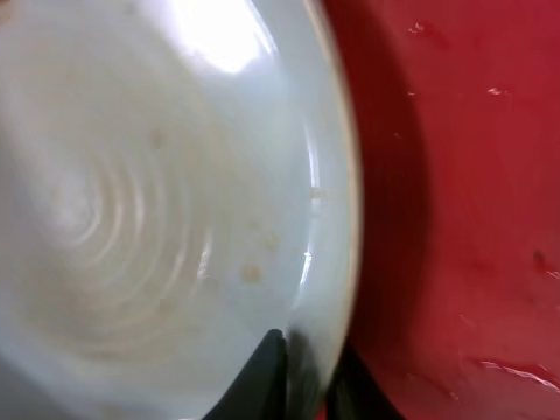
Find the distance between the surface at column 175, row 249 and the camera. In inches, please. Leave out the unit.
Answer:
4.1
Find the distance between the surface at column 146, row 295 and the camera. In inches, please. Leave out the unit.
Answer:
4.4
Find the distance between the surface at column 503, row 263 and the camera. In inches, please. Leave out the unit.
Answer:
3.0
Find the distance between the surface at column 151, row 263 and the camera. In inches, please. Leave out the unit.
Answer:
4.3
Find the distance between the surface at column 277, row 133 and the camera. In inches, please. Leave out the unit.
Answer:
3.4
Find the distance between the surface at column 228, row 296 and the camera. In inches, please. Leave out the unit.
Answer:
4.0
